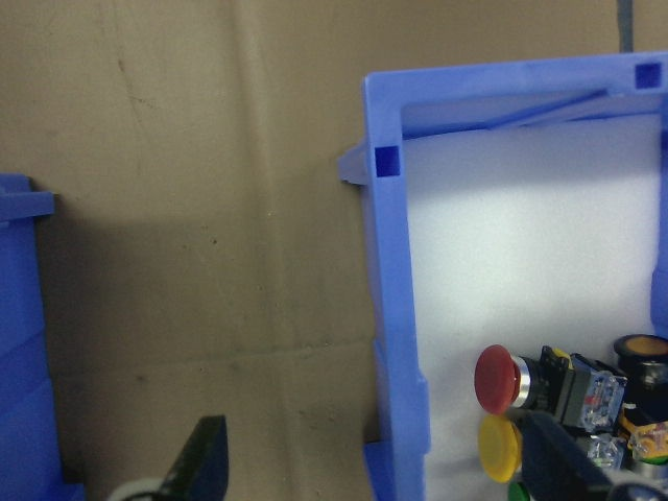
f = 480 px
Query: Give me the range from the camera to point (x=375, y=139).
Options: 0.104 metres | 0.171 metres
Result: 0.171 metres
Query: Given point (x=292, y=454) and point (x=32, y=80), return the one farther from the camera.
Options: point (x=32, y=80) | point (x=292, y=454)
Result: point (x=292, y=454)
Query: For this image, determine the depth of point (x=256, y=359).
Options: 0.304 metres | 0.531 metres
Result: 0.304 metres
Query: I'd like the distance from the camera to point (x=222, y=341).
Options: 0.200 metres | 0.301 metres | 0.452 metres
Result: 0.301 metres
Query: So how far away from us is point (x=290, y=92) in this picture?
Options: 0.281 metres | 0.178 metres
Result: 0.281 metres
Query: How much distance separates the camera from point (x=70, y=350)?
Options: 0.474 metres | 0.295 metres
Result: 0.295 metres
